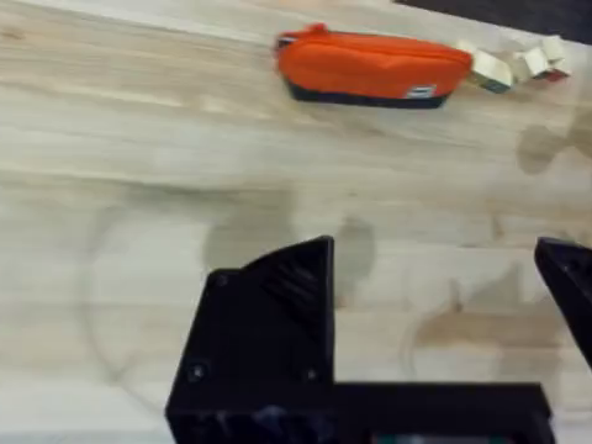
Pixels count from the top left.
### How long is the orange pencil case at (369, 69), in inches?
Around 8.9 inches, longest side.

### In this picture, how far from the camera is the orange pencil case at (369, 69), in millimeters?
It's about 500 millimeters away.

